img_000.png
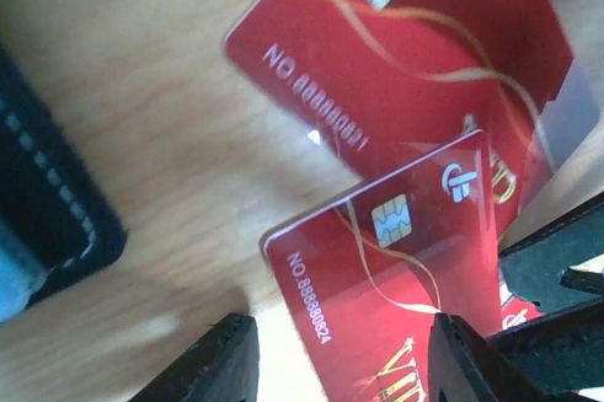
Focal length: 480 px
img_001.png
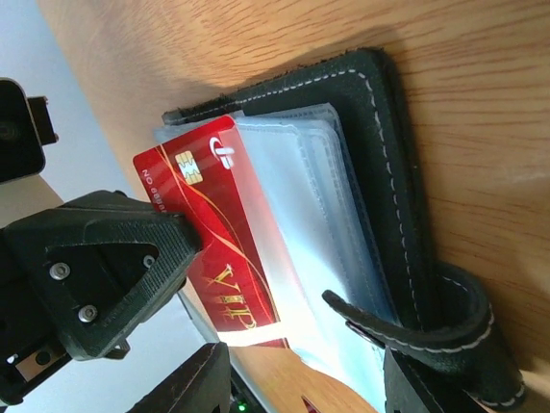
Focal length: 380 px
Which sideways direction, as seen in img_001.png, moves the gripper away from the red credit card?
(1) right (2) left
(1) right
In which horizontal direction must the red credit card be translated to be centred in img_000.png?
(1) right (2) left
(2) left
